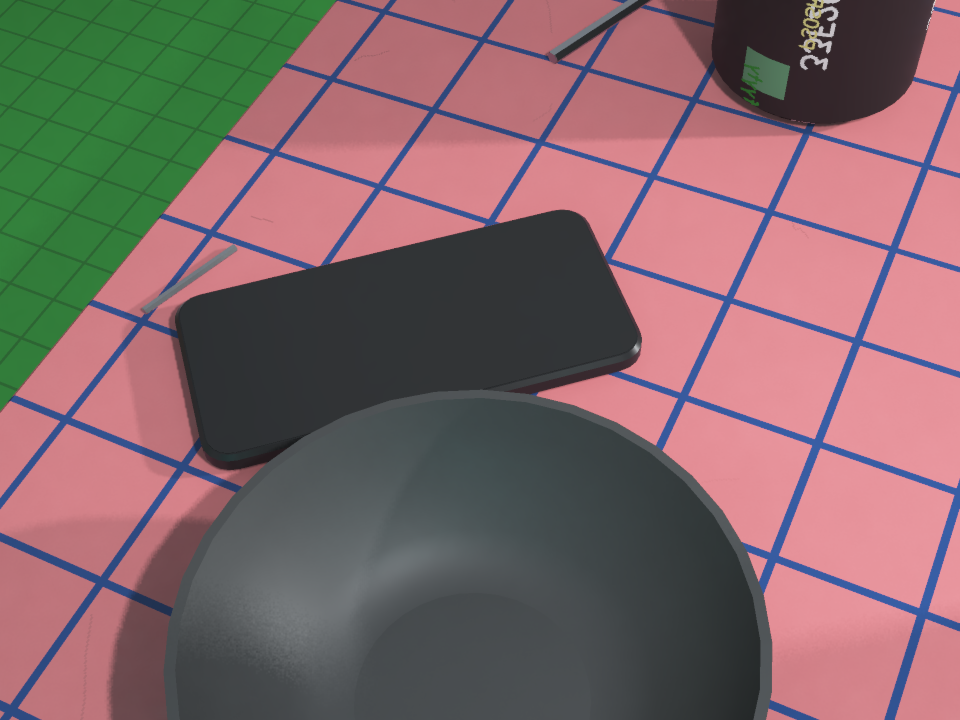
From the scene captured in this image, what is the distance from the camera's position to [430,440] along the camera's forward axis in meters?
0.419

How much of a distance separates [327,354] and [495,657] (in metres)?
0.122

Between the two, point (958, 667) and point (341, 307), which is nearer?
point (958, 667)

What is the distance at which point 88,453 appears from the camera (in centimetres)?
45.9

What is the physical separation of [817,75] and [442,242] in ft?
0.496

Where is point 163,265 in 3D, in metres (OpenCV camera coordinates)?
(-0.114, -0.034, 0.508)

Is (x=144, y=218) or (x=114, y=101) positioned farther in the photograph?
(x=114, y=101)

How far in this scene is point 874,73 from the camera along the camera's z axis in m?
0.519

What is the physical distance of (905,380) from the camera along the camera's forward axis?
1.535ft

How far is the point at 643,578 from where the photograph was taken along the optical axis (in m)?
0.406

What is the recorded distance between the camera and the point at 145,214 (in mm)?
1660

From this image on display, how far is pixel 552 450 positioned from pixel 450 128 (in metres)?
0.178

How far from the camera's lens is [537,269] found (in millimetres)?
491

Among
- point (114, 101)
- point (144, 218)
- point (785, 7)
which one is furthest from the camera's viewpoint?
point (114, 101)

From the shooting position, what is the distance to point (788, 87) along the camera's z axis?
20.70 inches

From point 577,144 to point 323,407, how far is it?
15.5 cm

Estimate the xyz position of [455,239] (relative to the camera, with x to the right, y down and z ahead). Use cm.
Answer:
(-0.9, -4.3, 50.1)
